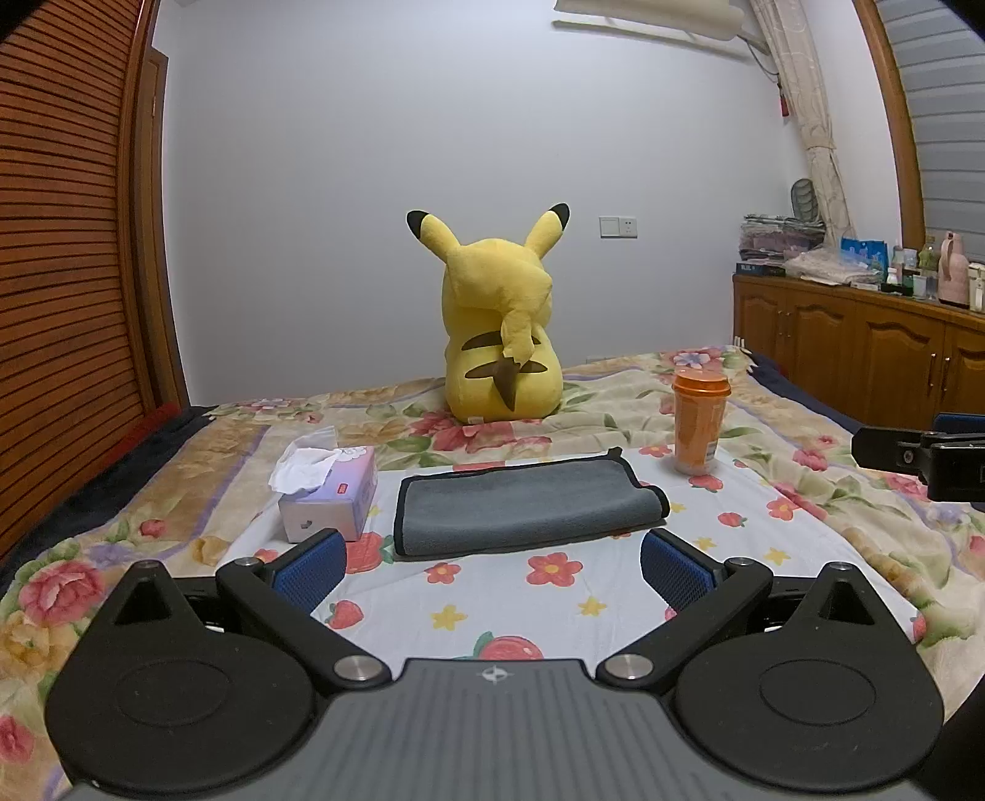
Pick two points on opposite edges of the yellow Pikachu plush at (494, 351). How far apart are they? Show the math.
True size ≈ 35.0 cm
Endpoints: (489, 239), (498, 420)
Apparent size = √((498 − 489)² + (420 − 239)²) = 181 px
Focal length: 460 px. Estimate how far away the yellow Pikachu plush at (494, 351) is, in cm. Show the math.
Depth = focal length × true size / apparent size = 460 × 35.0 / 181 = 89.0 cm
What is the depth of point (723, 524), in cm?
47.0
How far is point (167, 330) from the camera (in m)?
1.556
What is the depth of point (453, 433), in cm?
81.9
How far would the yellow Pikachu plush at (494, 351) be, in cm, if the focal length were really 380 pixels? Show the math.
Depth = focal length × true size / apparent size = 380 × 35.0 / 181 = 73.5 cm
